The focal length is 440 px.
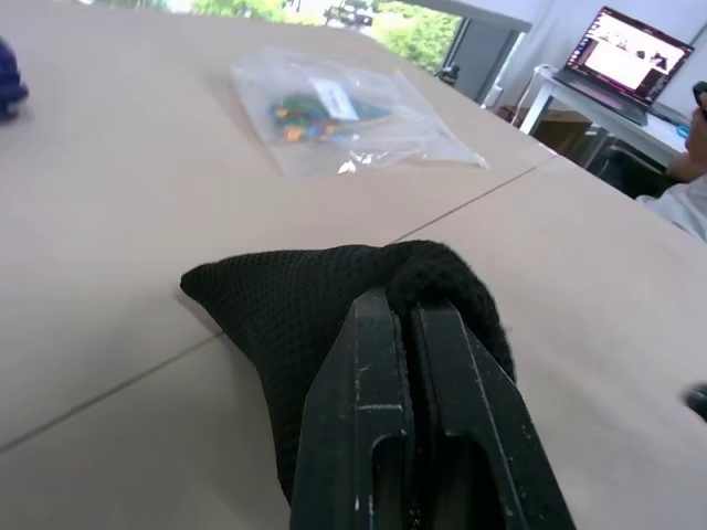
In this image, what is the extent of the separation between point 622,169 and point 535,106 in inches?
17.04

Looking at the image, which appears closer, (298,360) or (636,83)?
(298,360)

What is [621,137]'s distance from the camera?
44.67 inches

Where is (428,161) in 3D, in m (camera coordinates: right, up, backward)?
(0.069, 0.097, -0.400)

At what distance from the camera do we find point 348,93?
39.3 cm

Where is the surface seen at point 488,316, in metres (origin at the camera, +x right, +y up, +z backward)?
(0.028, -0.010, -0.091)

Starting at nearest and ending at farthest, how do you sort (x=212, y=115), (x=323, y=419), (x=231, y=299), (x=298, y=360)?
(x=323, y=419) < (x=298, y=360) < (x=231, y=299) < (x=212, y=115)

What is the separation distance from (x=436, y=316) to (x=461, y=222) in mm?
279

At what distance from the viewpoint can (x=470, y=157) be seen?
0.439 m

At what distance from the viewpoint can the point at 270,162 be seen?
31.0 cm

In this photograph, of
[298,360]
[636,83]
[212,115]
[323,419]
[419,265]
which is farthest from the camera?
[636,83]

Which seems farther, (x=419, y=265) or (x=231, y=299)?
(x=231, y=299)

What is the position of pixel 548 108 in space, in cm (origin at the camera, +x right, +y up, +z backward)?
(60.4, 49.2, -133.8)

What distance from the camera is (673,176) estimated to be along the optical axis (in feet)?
3.113

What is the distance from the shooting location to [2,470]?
0.130m

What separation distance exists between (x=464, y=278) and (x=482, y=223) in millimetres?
281

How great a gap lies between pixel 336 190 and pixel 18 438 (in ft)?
0.746

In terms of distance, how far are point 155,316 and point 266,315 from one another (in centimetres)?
8.4

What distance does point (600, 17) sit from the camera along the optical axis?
47.45 inches

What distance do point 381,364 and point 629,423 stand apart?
235 mm

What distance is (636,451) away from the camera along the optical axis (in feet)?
0.723

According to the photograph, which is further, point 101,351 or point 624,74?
point 624,74

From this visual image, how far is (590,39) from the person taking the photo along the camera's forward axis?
1.240 m
